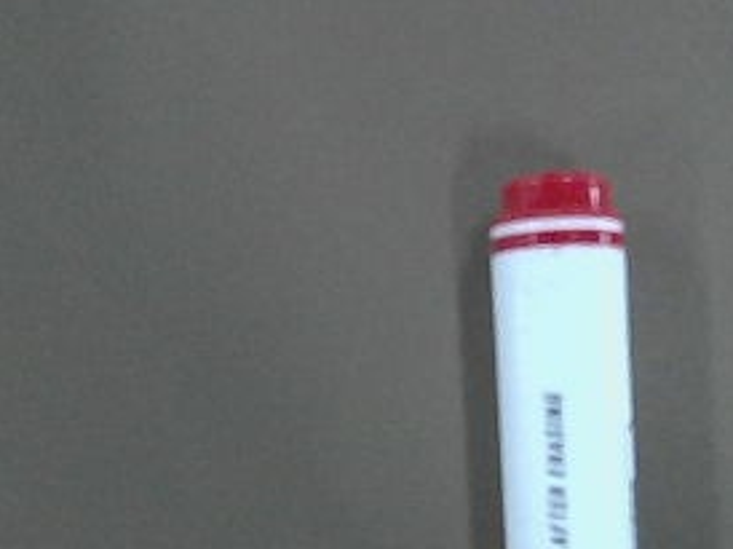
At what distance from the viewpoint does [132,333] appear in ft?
0.52

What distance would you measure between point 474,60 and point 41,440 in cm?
7.1

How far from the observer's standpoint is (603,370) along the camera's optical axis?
138 millimetres

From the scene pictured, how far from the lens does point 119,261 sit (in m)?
0.16

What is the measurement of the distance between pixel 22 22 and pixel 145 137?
0.02 m

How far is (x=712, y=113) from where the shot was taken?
0.15 m

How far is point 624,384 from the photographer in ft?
0.46

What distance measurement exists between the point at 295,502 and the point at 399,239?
3.5 centimetres

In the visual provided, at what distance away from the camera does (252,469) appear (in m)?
0.15

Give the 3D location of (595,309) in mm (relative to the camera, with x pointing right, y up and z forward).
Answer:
(26, -4, 138)

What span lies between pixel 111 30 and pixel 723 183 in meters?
0.08

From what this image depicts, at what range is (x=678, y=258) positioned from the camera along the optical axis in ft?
0.50

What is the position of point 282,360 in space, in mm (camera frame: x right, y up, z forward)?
(-10, -11, 155)

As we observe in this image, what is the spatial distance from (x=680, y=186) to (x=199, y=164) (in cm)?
6.0

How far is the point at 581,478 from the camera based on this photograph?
13.6 centimetres

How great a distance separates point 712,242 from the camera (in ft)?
0.50

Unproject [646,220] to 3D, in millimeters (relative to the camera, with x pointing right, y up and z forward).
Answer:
(35, 7, 153)

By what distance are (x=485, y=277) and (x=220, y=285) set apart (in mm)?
33
